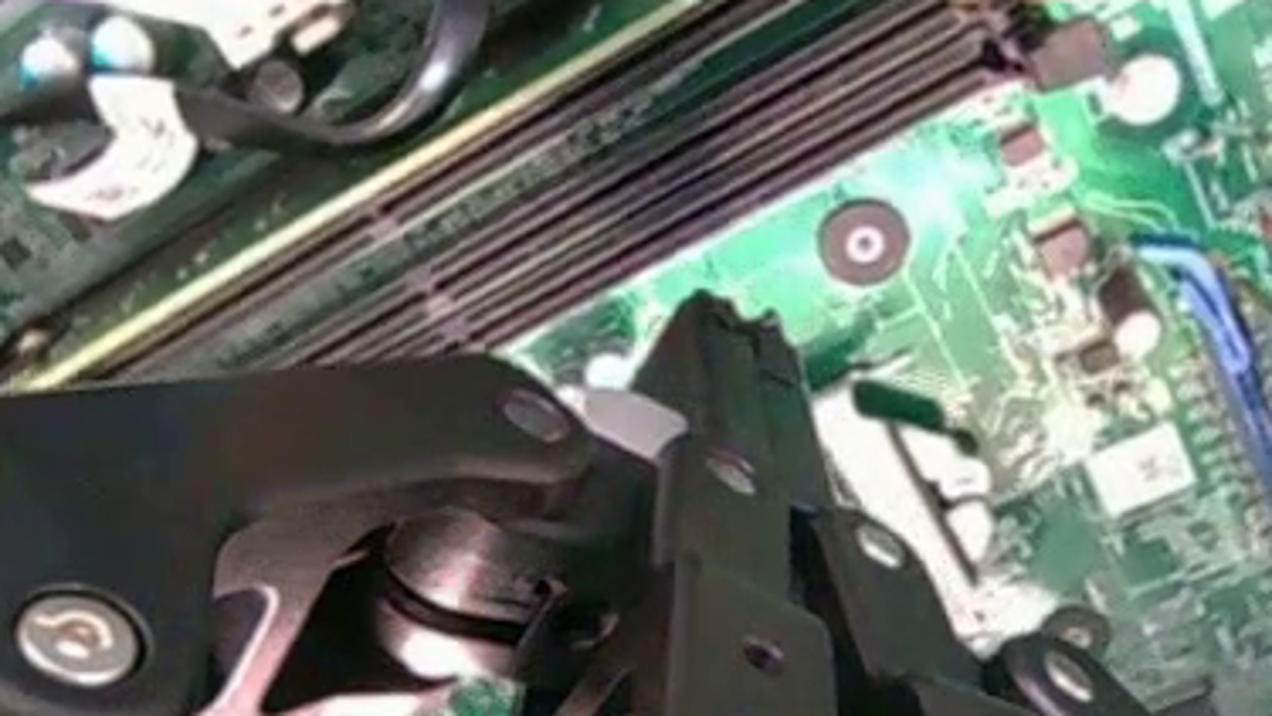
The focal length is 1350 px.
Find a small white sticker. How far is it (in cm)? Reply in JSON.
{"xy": [1144, 469], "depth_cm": 19.4}
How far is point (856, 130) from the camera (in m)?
0.166
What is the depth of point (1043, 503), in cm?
19.8
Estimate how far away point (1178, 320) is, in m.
0.182
